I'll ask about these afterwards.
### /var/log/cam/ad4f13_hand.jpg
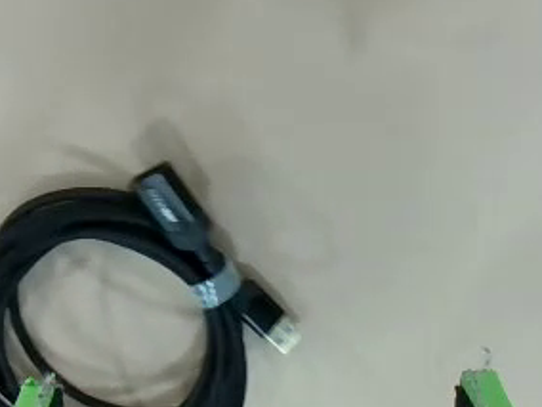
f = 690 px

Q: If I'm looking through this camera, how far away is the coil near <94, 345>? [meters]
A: 0.284 m.
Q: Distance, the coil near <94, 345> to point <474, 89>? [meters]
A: 0.189 m.
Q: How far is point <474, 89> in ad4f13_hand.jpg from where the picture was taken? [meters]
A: 0.264 m.
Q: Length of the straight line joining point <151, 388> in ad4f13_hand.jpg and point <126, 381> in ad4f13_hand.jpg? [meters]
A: 0.011 m.
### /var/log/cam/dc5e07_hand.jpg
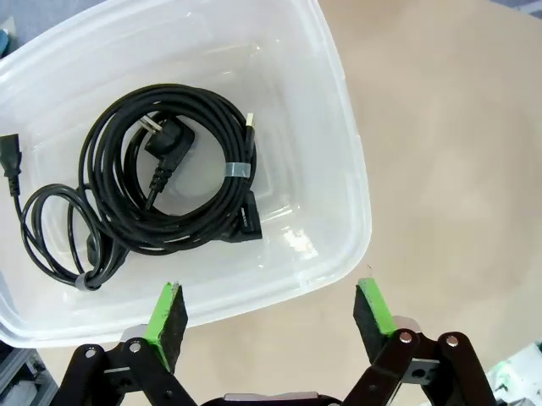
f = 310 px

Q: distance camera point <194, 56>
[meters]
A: 0.242 m.
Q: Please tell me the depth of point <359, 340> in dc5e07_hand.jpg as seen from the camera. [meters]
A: 0.344 m.
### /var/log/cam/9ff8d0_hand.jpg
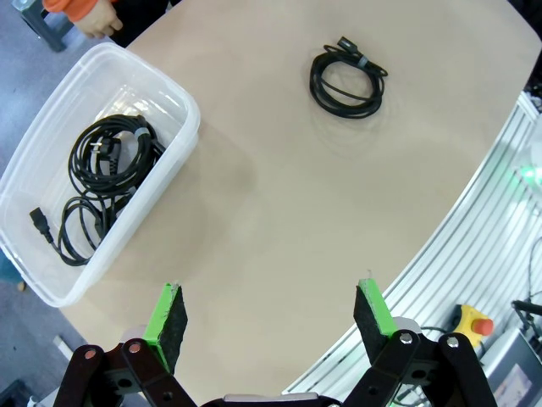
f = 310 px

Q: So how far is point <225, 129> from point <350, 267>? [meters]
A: 0.280 m.
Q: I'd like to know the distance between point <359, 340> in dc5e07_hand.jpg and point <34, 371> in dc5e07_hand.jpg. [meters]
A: 1.670 m.
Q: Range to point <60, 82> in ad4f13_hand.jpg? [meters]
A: 0.249 m.
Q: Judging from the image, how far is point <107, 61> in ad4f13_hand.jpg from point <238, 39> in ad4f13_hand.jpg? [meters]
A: 0.049 m.
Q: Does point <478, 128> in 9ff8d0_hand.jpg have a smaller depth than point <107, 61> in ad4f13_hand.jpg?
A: No.
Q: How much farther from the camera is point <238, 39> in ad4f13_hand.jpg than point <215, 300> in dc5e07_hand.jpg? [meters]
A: 0.047 m.
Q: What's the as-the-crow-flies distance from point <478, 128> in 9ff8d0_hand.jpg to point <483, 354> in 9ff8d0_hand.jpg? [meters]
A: 0.557 m.
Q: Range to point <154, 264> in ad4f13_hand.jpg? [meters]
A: 0.275 m.
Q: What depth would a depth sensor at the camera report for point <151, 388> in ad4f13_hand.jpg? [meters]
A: 0.293 m.
